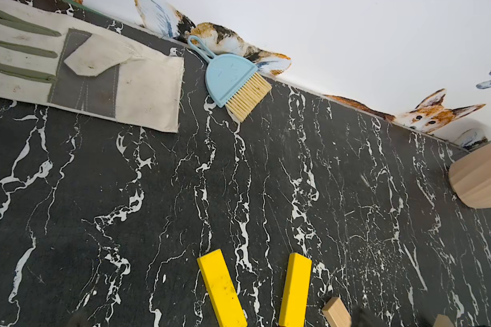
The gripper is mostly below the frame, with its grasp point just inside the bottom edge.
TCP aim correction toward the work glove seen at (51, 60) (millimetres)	left 217, up 52
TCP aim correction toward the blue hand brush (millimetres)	right 25, up 4
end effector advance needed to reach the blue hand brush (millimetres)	398
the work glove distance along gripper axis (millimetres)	301
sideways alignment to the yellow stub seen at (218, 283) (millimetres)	left 4
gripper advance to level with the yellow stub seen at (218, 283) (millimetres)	166
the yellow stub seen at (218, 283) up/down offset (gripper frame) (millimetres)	down 167
